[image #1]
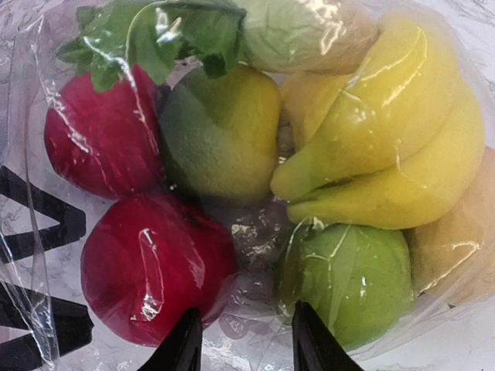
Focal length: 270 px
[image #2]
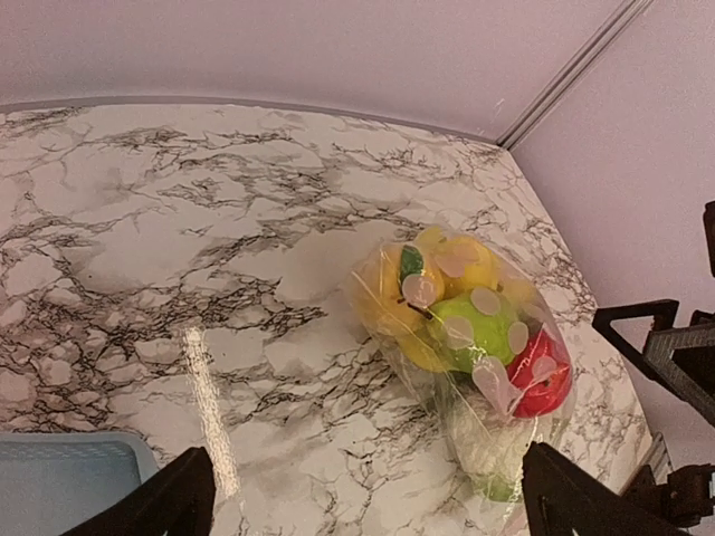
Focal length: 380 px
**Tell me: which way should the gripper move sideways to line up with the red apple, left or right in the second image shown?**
Right

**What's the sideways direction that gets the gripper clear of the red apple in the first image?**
Right

